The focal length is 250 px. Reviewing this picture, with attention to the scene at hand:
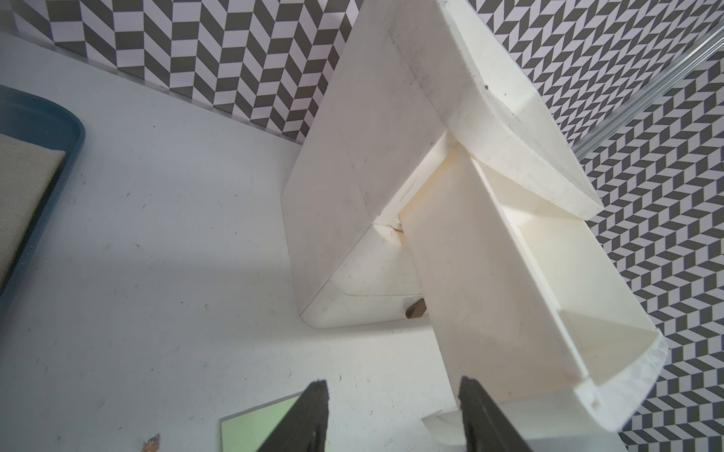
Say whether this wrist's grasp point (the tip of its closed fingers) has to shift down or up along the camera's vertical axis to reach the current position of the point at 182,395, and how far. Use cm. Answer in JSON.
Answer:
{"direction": "down", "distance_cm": 6.0}

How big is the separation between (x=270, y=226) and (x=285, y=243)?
2.7 cm

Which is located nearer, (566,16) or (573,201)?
(573,201)

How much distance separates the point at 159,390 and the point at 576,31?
0.742 meters

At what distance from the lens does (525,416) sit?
117 mm

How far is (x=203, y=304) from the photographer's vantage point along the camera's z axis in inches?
9.10

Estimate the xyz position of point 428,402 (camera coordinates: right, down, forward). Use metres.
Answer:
(0.058, 0.188, 0.312)

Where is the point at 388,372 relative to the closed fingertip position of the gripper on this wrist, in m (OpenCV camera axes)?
(0.008, 0.098, 0.207)

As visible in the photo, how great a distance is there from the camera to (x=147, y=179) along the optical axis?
261mm

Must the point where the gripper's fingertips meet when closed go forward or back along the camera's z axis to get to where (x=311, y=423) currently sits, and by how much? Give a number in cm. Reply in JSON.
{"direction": "back", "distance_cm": 2.1}

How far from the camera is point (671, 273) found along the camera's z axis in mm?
588

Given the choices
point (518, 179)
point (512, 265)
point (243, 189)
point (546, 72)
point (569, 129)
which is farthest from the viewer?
point (569, 129)

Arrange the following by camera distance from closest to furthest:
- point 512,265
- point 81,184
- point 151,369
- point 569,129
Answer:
point 512,265 < point 151,369 < point 81,184 < point 569,129

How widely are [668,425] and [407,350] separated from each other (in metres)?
0.702

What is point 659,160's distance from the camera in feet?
2.026

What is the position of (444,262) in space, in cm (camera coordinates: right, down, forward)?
(3.8, 1.3, 15.2)

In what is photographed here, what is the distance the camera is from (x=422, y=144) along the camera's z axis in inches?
5.86

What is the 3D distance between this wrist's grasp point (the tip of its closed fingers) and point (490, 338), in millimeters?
64

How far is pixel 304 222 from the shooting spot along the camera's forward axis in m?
0.276

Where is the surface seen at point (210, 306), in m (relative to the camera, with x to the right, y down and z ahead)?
(-0.157, 0.058, 0.233)

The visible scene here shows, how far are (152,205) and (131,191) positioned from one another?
0.071 feet

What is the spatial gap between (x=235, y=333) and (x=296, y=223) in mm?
122

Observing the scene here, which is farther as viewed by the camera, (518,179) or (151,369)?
(151,369)

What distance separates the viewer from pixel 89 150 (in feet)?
0.803

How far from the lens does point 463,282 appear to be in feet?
0.464

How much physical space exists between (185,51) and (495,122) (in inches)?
16.22

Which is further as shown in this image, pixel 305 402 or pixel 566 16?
pixel 566 16
